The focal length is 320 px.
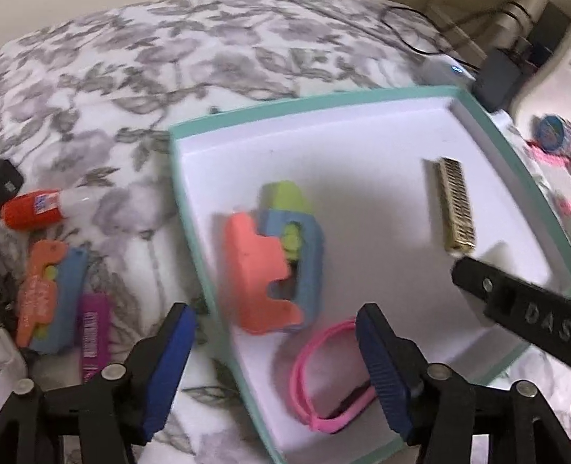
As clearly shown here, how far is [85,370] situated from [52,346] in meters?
0.024

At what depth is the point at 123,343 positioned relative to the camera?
16.5 centimetres

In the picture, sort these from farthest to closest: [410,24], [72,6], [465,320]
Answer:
[410,24], [72,6], [465,320]

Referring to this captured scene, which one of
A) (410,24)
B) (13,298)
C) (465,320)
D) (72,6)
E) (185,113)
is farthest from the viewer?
(410,24)

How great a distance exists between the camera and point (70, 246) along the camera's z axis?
168 mm

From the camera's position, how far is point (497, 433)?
2.33 inches

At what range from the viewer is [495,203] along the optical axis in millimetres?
251

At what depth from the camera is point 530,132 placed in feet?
1.118

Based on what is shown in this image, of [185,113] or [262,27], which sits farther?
[262,27]

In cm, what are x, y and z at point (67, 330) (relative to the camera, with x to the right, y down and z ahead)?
(-12.5, 5.8, 14.9)

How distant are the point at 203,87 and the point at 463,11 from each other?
602 mm

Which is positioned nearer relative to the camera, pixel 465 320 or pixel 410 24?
pixel 465 320

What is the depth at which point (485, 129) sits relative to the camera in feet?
0.893

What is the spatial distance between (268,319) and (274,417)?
58 mm

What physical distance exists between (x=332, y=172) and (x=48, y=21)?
0.475 meters

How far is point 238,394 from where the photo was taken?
16.3 cm

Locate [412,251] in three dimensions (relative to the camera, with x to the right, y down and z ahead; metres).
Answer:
(0.089, 0.014, 0.215)

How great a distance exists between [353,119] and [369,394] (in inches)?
8.49

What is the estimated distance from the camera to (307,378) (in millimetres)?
170

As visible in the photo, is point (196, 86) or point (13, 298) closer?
point (13, 298)

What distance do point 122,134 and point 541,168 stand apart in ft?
1.529

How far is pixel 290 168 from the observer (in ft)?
0.761

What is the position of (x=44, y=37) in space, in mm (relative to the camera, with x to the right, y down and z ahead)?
(-332, -270, 292)
